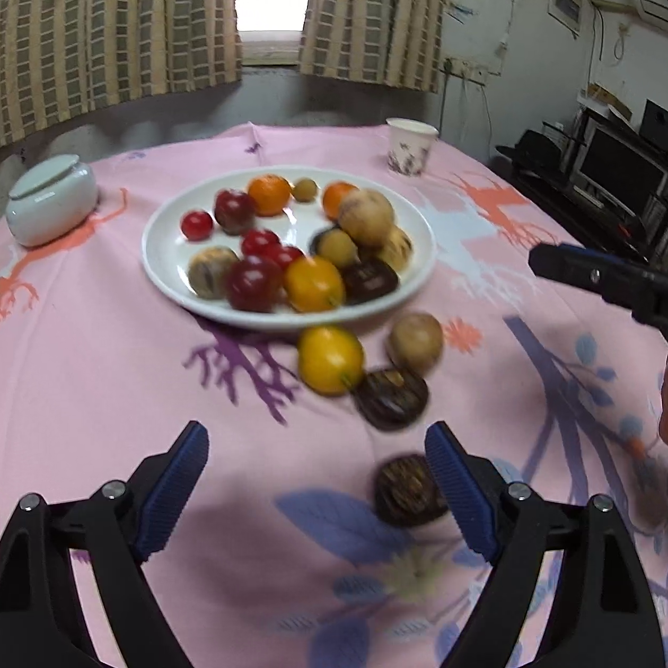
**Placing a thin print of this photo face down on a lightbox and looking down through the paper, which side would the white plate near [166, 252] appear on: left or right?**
Right

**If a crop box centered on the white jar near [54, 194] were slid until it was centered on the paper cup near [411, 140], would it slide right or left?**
Right

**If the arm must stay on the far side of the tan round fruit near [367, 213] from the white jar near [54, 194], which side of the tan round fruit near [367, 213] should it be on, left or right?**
Right

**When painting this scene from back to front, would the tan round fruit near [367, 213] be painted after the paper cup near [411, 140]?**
Yes

